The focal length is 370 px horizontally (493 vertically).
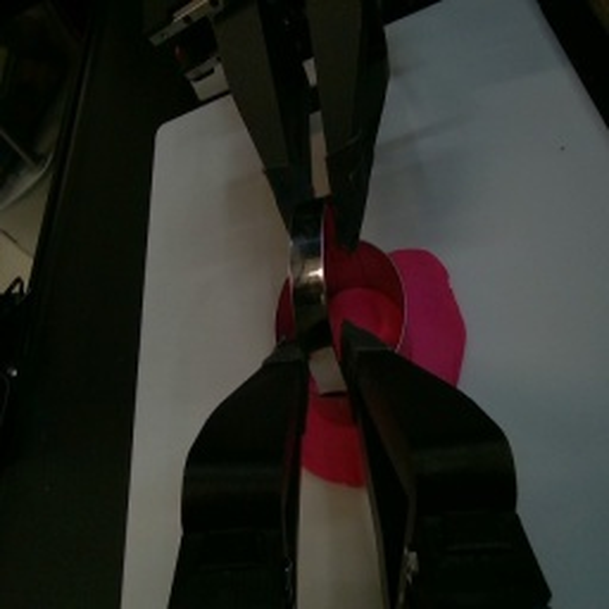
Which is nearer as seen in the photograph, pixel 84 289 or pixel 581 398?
pixel 581 398

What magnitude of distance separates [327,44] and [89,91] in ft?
1.092

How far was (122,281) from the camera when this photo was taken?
25.7 cm

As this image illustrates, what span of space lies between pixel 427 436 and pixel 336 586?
0.106m

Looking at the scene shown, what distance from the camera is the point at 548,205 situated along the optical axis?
18.6 centimetres

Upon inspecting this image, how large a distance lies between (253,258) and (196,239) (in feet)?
0.156

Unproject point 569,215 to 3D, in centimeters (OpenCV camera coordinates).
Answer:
(13.1, -3.3, 18.1)

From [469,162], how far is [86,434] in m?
0.253

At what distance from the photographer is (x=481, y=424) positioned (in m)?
0.076

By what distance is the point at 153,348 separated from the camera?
0.749 ft

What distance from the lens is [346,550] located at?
0.520ft

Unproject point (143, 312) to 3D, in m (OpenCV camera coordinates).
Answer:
(-0.103, 0.004, 0.241)

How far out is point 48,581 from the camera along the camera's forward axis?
19.4 centimetres

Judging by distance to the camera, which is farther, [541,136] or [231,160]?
[231,160]

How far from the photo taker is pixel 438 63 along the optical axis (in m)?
0.243

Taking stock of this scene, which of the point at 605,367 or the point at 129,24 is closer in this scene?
the point at 605,367

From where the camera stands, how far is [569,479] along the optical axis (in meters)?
0.144
